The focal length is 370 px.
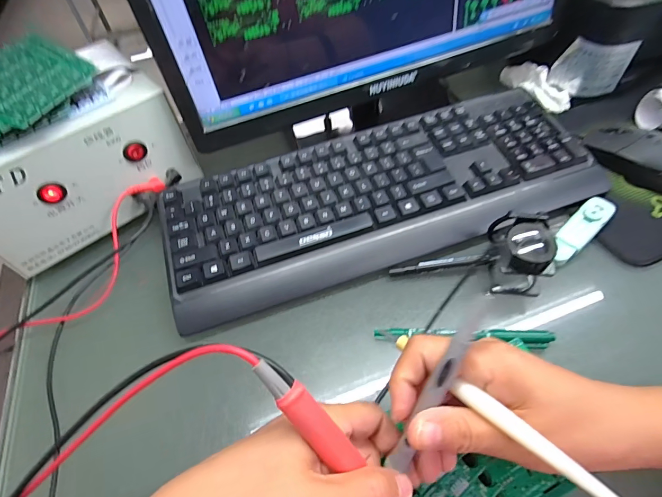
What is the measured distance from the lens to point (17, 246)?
0.34 meters

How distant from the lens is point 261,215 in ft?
1.17

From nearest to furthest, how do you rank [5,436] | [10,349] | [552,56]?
[5,436] < [10,349] < [552,56]

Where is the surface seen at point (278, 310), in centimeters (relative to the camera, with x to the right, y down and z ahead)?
(-4.7, 5.5, 32.9)

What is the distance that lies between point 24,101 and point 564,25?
55.1cm

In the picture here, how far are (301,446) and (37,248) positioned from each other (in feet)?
1.10

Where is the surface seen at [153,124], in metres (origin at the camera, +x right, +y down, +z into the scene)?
(-0.171, -0.119, 0.358)

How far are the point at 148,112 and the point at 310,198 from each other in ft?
0.56

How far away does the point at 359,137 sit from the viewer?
1.319 feet

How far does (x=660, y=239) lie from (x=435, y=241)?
0.21m

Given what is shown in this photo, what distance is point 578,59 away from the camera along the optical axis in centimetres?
43.4

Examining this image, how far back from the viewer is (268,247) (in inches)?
13.38

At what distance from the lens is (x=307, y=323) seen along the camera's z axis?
322 mm

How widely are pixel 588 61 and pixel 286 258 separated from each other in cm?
41.5

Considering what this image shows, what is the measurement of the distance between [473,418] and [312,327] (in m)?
0.16

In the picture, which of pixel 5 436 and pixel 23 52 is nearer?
pixel 5 436

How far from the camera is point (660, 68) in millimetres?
445

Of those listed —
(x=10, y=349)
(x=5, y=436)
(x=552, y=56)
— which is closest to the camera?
(x=5, y=436)

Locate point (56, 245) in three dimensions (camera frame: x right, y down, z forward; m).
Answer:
(-0.271, -0.003, 0.366)

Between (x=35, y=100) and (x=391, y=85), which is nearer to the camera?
(x=35, y=100)

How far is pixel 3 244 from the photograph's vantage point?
0.33m

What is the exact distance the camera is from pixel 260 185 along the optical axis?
0.38 meters
